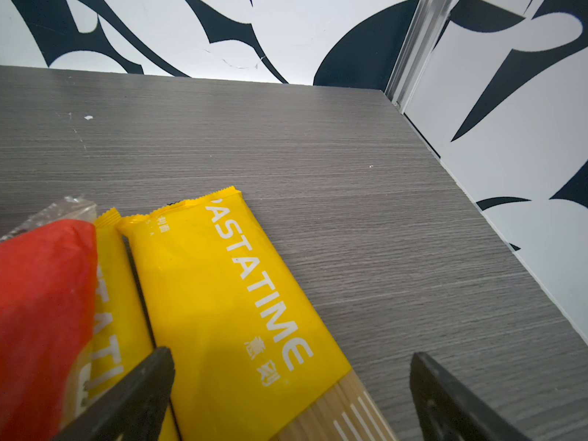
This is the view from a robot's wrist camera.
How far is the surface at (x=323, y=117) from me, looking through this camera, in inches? Roughly 13.2 in
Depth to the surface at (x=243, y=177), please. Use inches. Roughly 9.3 in
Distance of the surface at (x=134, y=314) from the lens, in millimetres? Roughly 123 mm
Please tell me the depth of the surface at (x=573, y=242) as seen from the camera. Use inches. Roughly 9.7 in
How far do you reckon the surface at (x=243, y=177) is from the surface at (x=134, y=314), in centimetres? Roughly 14.3 cm
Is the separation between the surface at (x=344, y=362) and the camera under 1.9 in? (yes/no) No
